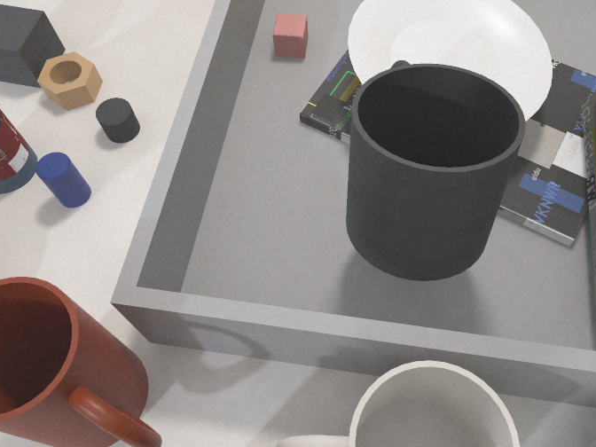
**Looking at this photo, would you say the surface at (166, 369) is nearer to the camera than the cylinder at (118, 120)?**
yep

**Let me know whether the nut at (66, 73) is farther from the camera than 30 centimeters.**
yep

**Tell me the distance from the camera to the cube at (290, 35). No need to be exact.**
about 46 centimeters

